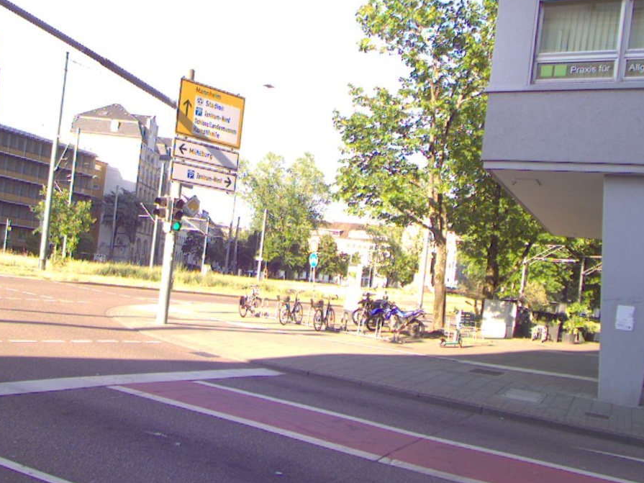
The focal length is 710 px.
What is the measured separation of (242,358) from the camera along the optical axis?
1349 centimetres

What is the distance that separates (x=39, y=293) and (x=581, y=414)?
16594mm

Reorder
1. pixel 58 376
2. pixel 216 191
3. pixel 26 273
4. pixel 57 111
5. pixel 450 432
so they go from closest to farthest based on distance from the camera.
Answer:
pixel 58 376 < pixel 450 432 < pixel 216 191 < pixel 26 273 < pixel 57 111

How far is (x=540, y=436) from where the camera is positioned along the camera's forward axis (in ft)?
33.2

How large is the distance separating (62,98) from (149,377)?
3125 centimetres

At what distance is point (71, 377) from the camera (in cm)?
841

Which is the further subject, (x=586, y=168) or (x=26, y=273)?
(x=26, y=273)

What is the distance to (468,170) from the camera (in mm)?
33306

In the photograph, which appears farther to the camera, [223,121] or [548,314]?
[548,314]

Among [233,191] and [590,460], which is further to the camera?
[233,191]

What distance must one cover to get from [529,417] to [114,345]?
699cm

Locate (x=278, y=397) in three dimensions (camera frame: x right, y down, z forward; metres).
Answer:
(-0.61, 2.05, 9.61)

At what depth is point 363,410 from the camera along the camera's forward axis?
9.80m

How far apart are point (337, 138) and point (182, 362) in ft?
59.4

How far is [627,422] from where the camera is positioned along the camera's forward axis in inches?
461

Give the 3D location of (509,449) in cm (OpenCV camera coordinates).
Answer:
(219, 239, 873)

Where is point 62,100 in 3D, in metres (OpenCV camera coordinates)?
(-13.96, -7.30, 36.99)

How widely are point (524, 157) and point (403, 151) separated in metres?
14.1

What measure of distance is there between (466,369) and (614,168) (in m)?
5.60

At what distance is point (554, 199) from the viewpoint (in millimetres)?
17617

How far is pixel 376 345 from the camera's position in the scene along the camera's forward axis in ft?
71.1

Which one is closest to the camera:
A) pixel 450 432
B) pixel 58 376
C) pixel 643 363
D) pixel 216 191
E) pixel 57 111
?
pixel 58 376

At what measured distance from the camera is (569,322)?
120 feet
